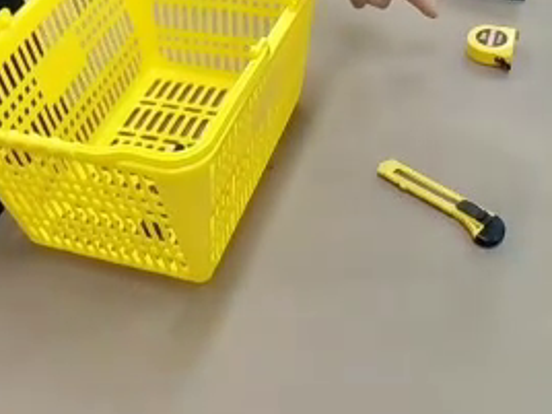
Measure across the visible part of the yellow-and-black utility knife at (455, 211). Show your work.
True size ≈ 14.5 cm
Opposite edges: (380, 167), (504, 240)
Apparent size = √((504 - 380)² + (240 - 167)²) = 144 px
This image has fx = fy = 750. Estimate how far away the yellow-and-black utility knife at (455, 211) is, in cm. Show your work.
Depth = focal length · true size / apparent size = 750 · 14.5 / 144 = 75.5 cm
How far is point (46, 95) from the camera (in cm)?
65.2
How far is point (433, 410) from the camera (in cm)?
58.2
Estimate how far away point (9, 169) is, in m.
0.54
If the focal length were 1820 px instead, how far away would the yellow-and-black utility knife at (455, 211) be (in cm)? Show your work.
Depth = focal length · true size / apparent size = 1820 · 14.5 / 144 = 183.3 cm
